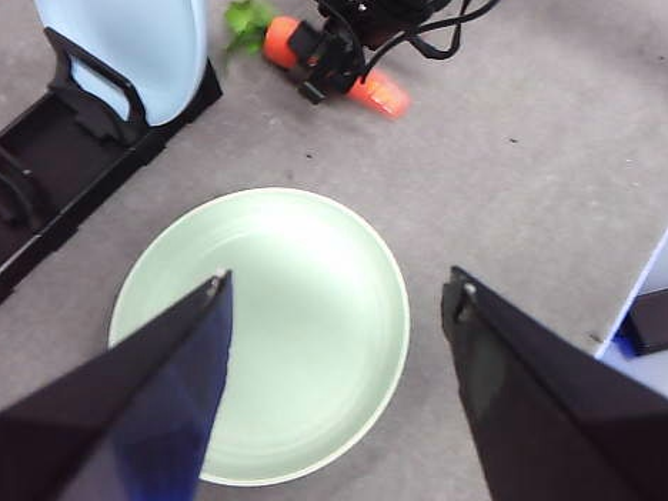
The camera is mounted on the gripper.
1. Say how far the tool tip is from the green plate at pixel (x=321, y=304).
33.0 cm
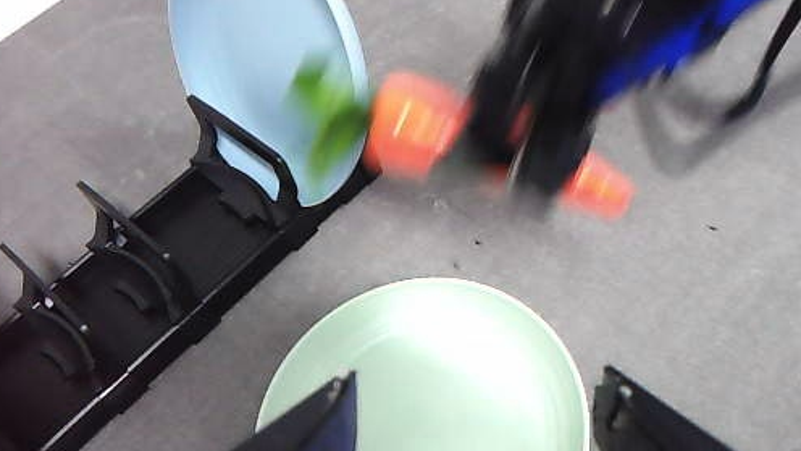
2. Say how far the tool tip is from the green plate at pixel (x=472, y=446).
32.5 cm
